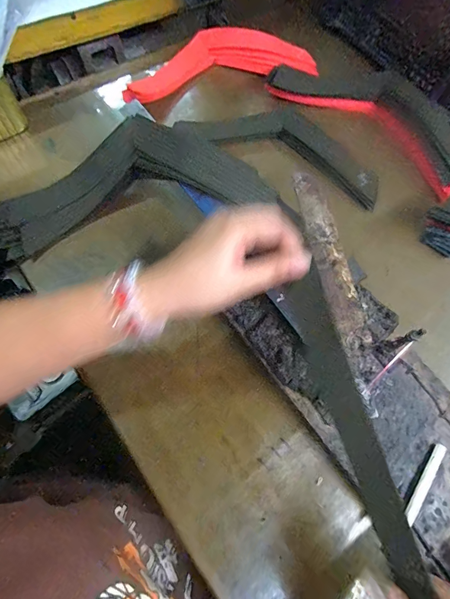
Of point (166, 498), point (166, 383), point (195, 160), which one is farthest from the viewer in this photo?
point (195, 160)

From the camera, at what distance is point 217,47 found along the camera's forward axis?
530mm

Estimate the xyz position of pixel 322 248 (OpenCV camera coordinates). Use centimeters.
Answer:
(10.4, -5.5, 36.6)

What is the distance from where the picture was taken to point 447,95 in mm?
509

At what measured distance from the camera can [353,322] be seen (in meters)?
0.335

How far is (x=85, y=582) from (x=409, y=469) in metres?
0.302

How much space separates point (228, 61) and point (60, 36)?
24.6 centimetres

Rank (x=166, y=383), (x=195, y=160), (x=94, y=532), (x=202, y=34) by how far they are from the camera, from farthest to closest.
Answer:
(x=202, y=34), (x=195, y=160), (x=166, y=383), (x=94, y=532)

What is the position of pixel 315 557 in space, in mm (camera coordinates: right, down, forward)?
(89, 253, 334)

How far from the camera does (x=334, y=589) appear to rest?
1.083 ft

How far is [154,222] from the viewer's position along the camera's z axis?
0.467 metres

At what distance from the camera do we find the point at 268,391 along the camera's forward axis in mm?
385

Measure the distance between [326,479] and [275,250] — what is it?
0.255 meters

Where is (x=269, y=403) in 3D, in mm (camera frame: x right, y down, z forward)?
(50, 116, 380)

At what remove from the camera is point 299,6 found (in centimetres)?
57.3

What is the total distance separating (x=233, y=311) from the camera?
0.377m

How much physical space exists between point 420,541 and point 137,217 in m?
0.473

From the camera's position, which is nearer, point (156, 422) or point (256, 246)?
point (256, 246)

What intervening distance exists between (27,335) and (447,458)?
407mm

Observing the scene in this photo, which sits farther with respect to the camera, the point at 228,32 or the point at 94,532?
the point at 228,32

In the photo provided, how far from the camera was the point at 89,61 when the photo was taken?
551 millimetres

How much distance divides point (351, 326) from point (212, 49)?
0.481 m

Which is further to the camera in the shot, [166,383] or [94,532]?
[166,383]
